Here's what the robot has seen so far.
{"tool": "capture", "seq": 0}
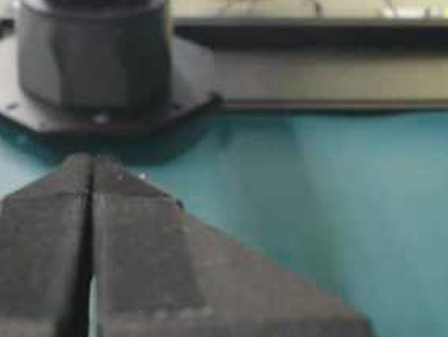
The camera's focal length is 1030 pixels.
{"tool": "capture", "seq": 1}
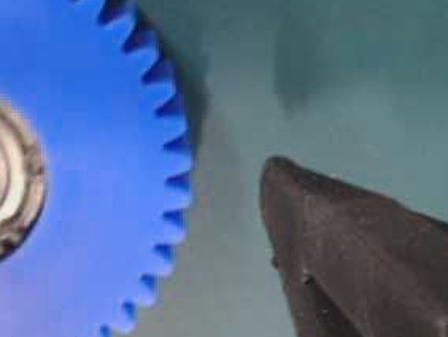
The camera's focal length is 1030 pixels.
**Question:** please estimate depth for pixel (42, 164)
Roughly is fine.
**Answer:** 17 centimetres

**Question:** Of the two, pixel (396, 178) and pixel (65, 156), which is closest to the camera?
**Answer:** Pixel (65, 156)

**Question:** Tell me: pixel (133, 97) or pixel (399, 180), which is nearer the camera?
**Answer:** Pixel (133, 97)

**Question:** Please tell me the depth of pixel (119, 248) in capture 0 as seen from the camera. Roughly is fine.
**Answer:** 11 centimetres

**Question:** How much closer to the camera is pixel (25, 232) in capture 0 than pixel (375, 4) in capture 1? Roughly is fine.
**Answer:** 8 centimetres

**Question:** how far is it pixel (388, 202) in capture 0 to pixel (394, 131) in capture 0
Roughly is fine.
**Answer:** 9 centimetres

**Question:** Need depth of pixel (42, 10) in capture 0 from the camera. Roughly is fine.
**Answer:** 63 centimetres

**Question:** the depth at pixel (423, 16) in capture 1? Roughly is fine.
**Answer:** 19 centimetres

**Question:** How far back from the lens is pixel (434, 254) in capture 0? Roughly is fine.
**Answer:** 59 centimetres

